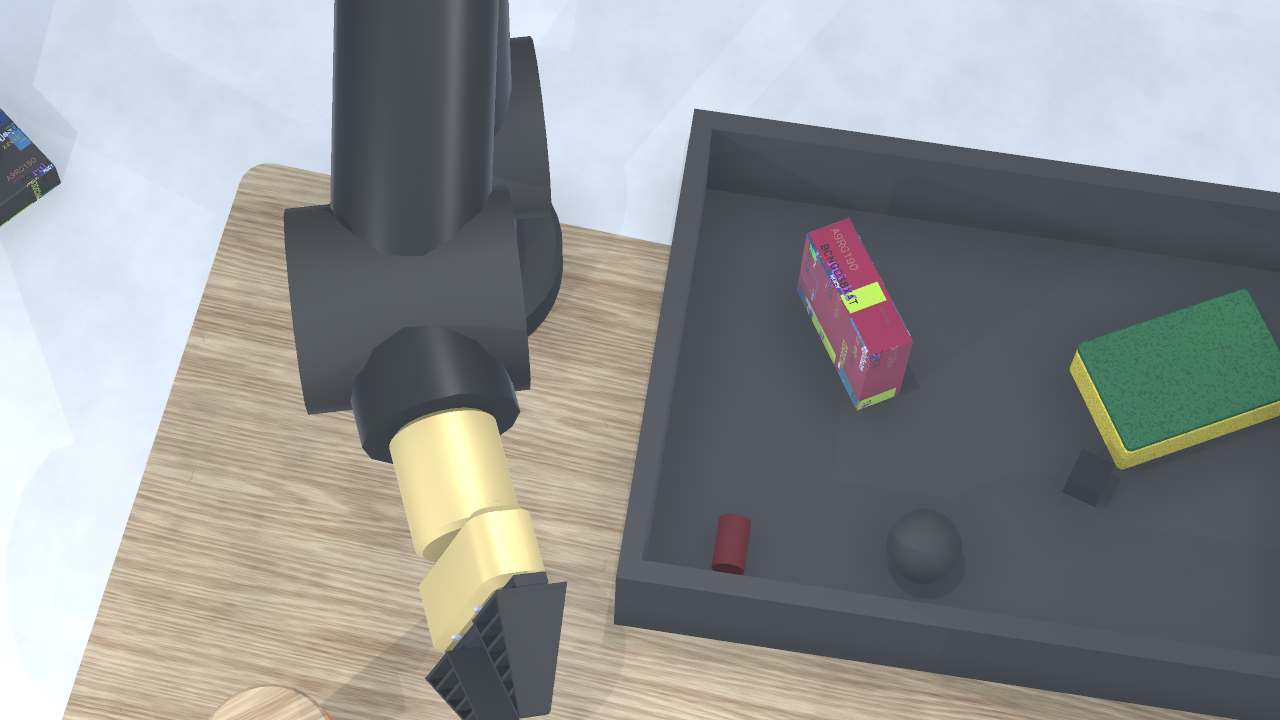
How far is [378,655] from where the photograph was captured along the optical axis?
1474 mm

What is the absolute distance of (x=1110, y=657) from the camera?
141.3 cm

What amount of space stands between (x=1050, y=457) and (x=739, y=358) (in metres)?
0.192

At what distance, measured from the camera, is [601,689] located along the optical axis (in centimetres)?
146.9

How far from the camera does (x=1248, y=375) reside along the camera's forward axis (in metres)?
1.523

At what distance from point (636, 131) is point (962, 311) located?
233 mm

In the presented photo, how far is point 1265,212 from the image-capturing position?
5.021 feet

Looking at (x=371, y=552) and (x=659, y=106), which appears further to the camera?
(x=659, y=106)

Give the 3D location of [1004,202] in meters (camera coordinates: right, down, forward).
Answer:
(0.219, -0.094, 1.566)

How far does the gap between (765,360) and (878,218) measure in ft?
0.396

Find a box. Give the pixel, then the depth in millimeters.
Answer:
[853, 314], 1487 millimeters

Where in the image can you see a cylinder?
(731, 544)

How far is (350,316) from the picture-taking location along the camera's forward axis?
3.974 feet

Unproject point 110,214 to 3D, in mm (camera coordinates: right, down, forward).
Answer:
(-323, -89, 1592)

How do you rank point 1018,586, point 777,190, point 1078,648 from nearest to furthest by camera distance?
point 1078,648, point 1018,586, point 777,190

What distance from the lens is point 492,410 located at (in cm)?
123.1

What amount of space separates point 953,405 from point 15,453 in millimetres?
551

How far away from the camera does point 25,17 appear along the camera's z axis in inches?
65.02

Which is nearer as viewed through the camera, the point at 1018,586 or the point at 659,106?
the point at 1018,586
